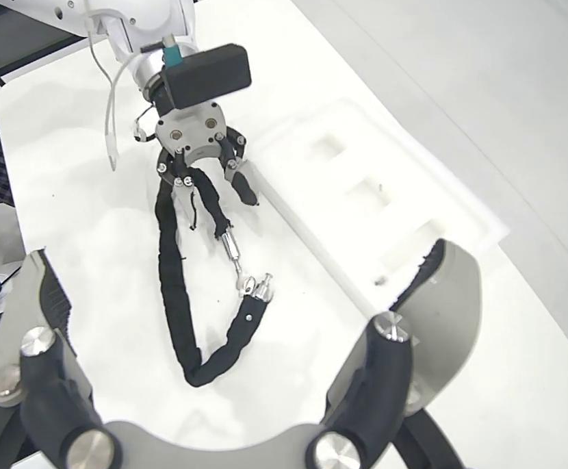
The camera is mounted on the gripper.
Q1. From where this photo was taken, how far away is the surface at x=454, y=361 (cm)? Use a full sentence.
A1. From the lens, the surface at x=454, y=361 is about 8.6 cm away.

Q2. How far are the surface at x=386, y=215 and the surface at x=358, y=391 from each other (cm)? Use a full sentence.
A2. Taking depth into account, the surface at x=386, y=215 and the surface at x=358, y=391 are 40.6 cm apart.

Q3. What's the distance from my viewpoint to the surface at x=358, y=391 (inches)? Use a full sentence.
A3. From the viewpoint of this photo, the surface at x=358, y=391 is 2.9 in away.

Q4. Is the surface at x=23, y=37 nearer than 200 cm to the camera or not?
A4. Yes

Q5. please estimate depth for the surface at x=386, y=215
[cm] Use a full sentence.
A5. The surface at x=386, y=215 has a depth from the camera of 45.8 cm.

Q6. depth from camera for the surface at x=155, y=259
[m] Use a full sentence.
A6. The distance from the camera to the surface at x=155, y=259 is 0.440 m.

